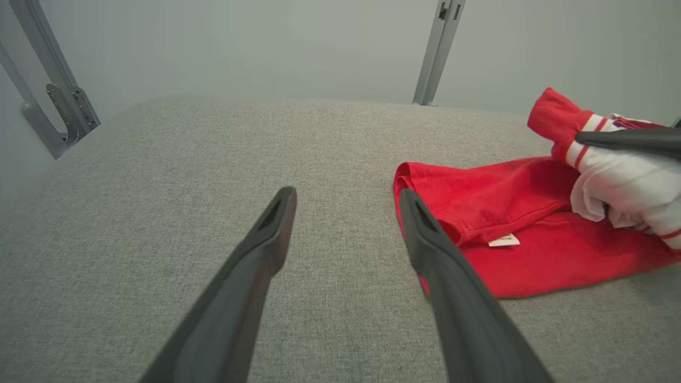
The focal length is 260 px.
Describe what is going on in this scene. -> A red and white piece of clothing lies partly bunched up on the right side of a fabric-covered surface. A dark pointed tool reaches in from the right edge and touches the cloth, while two gripper fingers show in the foreground. Pale walls with metal strips stand behind the surface.
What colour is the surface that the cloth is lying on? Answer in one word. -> Grey
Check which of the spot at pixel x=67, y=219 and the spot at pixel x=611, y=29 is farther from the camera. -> The spot at pixel x=611, y=29
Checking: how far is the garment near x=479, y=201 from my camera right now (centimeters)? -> 22.3 cm
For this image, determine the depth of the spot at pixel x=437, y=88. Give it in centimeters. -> 75.1 cm
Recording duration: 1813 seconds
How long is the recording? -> The recording is 1813 seconds long.
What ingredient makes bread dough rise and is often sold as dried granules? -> Yeast
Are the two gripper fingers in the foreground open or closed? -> Open
